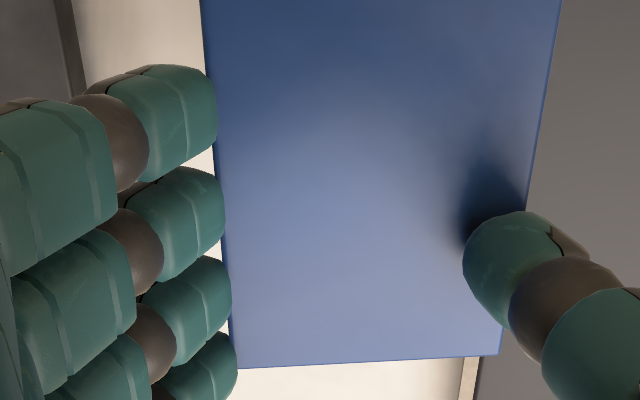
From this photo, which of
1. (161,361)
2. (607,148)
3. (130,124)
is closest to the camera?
(130,124)

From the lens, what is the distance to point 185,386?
170 millimetres

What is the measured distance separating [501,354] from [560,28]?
0.165 meters

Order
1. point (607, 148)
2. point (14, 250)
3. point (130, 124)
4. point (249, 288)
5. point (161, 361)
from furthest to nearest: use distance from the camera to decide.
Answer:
point (607, 148) → point (249, 288) → point (161, 361) → point (130, 124) → point (14, 250)

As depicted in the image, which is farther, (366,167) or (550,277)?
(366,167)

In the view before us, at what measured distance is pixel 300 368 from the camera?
35.1cm

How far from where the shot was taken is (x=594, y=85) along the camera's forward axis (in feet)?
0.793

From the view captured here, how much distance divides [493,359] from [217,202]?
0.207 m

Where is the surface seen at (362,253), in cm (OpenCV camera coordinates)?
(1.3, 1.6, 17.7)

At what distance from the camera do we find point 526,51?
153mm

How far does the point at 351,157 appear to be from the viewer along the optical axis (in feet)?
0.532

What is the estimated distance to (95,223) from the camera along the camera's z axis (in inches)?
4.76

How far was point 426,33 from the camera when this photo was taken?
5.85 inches

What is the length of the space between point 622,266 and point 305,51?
0.687 feet

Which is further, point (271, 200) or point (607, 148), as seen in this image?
point (607, 148)

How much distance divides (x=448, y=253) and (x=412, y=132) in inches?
1.63

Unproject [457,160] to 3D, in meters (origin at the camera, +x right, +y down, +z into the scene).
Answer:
(0.038, -0.011, 0.165)

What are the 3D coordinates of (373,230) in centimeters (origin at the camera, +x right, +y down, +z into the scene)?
(1.6, 0.9, 17.3)

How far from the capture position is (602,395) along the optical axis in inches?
4.61

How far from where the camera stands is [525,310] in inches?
5.56

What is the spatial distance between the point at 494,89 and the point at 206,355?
4.45 inches

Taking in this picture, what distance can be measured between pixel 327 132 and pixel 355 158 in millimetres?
11

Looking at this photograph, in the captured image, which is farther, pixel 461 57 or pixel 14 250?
pixel 461 57
